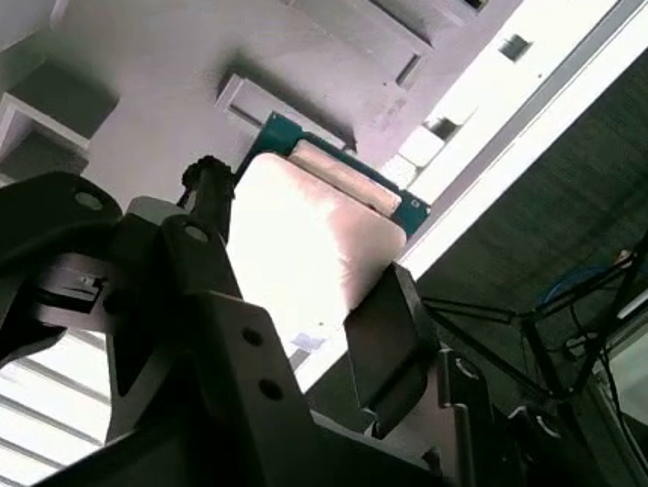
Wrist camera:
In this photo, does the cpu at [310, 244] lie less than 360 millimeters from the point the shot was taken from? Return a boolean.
True
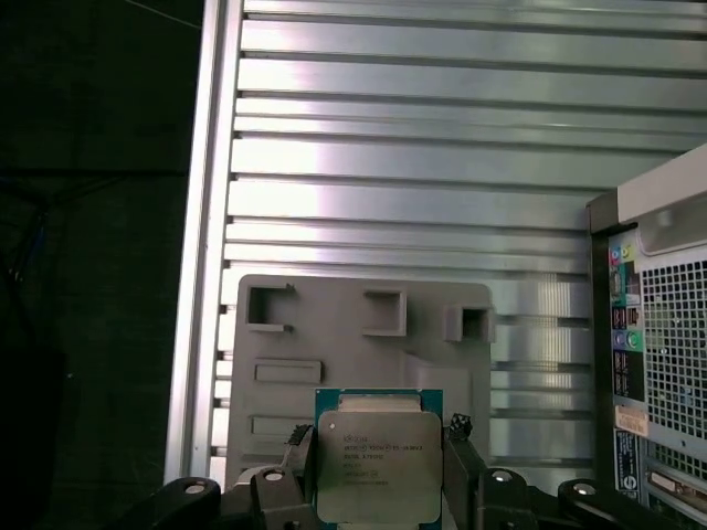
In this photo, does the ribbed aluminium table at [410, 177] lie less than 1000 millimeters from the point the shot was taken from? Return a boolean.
True
